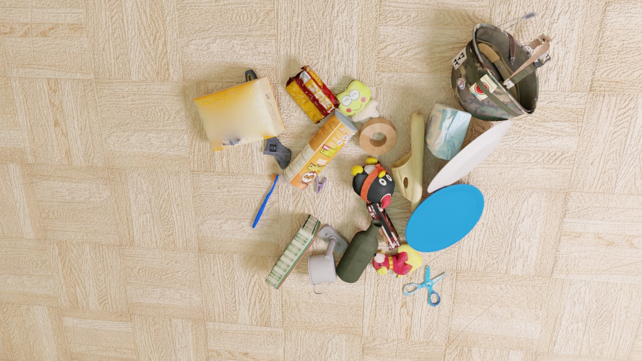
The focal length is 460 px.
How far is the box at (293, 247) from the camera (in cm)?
126.7
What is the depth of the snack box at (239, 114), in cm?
115.7
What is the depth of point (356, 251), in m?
1.202
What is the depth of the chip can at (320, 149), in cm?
118.0
